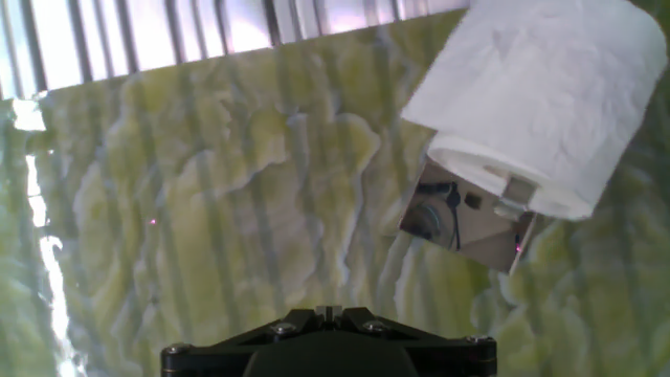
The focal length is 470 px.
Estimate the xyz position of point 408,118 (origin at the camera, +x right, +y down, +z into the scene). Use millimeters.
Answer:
(49, -45, 328)

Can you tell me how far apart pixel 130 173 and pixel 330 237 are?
0.571 feet

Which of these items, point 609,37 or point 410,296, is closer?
point 609,37

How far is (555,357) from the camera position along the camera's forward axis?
38.1 cm

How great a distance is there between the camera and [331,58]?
0.385 m

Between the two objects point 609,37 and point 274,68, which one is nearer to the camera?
point 609,37

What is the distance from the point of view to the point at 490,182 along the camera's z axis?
1.126 feet

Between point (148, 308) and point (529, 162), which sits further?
point (148, 308)

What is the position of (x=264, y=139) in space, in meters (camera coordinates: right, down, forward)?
(-0.061, -0.036, 0.388)

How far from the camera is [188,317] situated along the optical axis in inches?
15.52

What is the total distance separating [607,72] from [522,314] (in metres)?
0.205

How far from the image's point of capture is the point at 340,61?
0.385m

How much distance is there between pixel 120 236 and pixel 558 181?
333 mm

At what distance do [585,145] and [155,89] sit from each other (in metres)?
0.320

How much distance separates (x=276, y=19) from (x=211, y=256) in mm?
202

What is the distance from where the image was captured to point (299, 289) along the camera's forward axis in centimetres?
39.0

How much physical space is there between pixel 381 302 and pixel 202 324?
0.150 m

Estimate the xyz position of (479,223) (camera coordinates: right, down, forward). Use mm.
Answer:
(114, 32, 379)

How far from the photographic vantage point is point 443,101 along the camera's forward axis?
30.6cm

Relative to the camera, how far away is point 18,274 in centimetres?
40.1

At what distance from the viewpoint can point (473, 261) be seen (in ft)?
1.253
